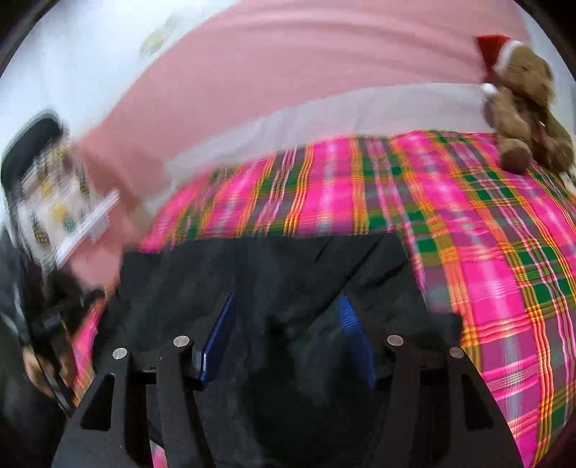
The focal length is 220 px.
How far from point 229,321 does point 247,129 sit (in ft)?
2.597

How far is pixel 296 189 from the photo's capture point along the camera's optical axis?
550 millimetres

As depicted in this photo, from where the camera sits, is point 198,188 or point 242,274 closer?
point 242,274

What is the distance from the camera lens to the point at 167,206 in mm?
769

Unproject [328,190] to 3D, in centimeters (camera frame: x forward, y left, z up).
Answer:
(50.1, -9.9, 12.0)

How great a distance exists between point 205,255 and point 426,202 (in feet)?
1.325

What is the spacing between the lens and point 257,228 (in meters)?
0.485

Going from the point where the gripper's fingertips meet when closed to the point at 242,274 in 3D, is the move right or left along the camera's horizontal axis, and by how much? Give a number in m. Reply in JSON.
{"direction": "left", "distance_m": 0.051}

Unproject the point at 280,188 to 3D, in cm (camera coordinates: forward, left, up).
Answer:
(57.9, 1.6, 14.3)

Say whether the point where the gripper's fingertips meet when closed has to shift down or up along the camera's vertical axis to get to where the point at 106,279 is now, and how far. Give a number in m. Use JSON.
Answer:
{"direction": "down", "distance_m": 0.105}

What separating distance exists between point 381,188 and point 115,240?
92.0 cm

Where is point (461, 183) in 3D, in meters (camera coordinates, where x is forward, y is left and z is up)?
(0.373, -0.396, 0.133)

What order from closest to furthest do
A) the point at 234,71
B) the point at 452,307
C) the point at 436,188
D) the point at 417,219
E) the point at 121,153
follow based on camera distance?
the point at 452,307, the point at 417,219, the point at 436,188, the point at 234,71, the point at 121,153

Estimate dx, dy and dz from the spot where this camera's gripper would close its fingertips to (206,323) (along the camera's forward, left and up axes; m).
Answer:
(-0.046, 0.034, 0.003)

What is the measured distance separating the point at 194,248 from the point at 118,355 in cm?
25.1

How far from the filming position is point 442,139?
0.494 m

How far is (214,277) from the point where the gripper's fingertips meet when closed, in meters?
0.150

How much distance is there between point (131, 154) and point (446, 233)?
4.468 ft

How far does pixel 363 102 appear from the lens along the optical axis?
569mm

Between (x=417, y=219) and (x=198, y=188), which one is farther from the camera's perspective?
(x=198, y=188)

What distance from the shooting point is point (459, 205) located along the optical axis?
0.331 m

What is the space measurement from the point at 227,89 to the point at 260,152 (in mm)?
281

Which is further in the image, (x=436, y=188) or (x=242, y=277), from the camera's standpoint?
(x=436, y=188)

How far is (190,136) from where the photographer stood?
802 mm

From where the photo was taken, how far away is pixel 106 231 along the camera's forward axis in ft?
2.098

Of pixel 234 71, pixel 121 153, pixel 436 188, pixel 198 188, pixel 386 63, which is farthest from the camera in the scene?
pixel 121 153

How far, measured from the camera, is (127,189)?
1.066m
